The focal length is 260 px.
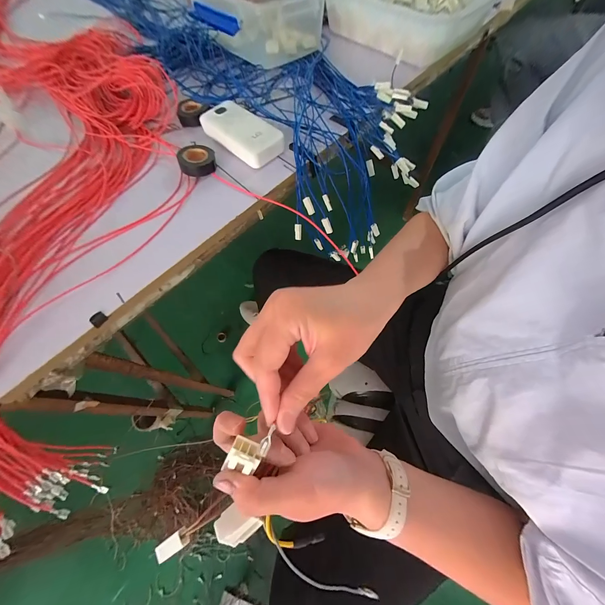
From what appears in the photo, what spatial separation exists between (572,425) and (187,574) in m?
1.077

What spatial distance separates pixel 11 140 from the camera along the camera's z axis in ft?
1.480

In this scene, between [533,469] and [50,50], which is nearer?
[533,469]

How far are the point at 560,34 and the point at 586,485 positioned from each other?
1.509 metres

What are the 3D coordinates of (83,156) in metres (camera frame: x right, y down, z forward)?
(-0.358, -0.240, 0.422)

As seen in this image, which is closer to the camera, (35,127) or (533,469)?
(533,469)

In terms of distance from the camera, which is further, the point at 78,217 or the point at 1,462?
the point at 78,217

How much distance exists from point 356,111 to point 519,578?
61.2 cm

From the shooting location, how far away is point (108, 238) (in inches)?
14.29

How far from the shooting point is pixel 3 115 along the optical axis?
459 millimetres

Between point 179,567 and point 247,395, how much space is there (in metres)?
0.523

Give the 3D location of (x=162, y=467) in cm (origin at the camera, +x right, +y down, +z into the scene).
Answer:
(-48.1, 56.5, 88.5)

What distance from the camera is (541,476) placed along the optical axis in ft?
0.629

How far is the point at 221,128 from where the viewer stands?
1.317ft

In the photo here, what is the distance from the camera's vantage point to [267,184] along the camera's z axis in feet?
1.287

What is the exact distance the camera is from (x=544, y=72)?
39.52 inches

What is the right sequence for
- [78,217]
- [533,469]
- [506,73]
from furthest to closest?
[506,73] > [78,217] > [533,469]

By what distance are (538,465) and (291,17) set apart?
67.3cm

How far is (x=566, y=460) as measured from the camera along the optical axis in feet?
0.588

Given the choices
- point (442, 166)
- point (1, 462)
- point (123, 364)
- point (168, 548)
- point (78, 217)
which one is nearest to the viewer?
point (168, 548)

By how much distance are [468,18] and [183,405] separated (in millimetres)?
1091

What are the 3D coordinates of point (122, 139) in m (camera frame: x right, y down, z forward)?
(-0.293, -0.265, 0.419)

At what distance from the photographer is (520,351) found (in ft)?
0.716
